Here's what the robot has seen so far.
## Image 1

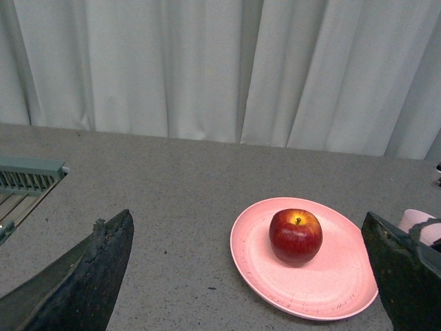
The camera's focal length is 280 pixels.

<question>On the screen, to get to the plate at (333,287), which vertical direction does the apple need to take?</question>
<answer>down</answer>
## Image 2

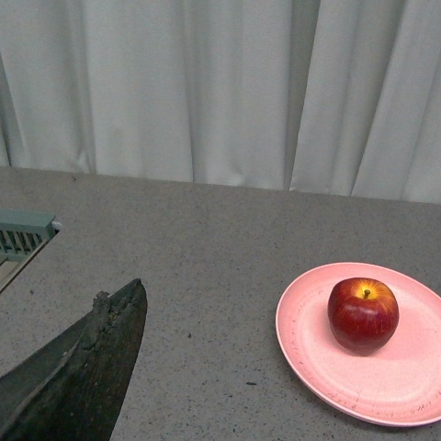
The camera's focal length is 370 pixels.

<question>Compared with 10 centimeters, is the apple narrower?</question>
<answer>yes</answer>
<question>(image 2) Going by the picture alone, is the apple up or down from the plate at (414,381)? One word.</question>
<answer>up</answer>
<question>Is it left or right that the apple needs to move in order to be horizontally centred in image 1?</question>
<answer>left</answer>
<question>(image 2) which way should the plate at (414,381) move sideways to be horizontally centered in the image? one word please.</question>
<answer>left</answer>
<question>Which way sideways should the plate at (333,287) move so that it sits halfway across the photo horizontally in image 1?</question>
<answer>left</answer>
